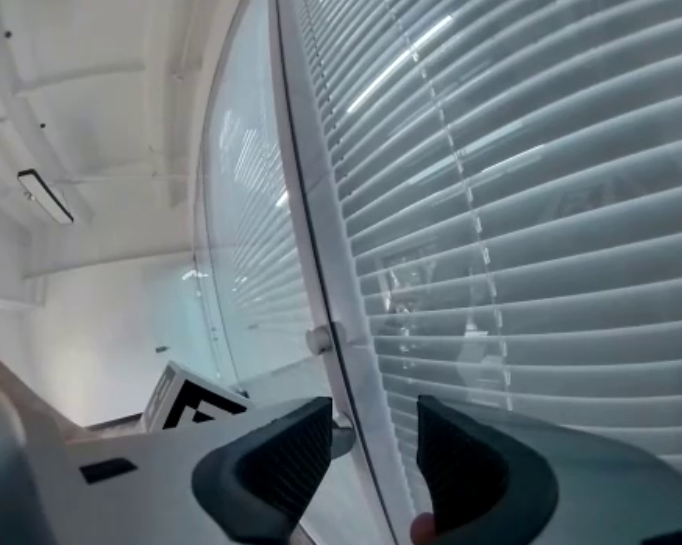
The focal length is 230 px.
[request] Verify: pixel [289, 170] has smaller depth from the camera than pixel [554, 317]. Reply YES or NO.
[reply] NO
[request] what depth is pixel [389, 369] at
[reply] 24.0 cm
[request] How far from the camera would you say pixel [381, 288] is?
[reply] 23.3 cm
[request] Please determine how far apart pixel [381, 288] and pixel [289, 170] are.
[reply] 18.3 cm
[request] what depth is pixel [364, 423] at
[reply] 24.5 cm
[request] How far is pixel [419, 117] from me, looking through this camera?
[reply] 16.0 cm
